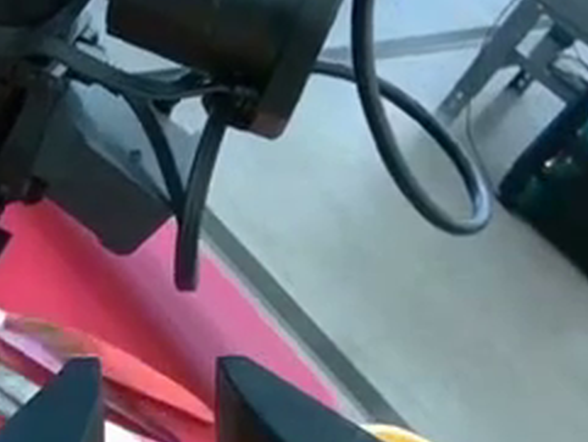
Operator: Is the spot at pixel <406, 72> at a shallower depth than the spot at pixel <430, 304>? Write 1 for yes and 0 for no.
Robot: 0
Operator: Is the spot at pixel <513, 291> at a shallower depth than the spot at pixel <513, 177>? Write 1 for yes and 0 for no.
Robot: 1
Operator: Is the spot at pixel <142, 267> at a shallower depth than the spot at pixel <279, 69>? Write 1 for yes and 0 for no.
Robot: 0
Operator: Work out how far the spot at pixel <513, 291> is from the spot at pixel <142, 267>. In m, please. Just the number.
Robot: 2.16
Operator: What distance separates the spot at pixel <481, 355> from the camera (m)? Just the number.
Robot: 2.17
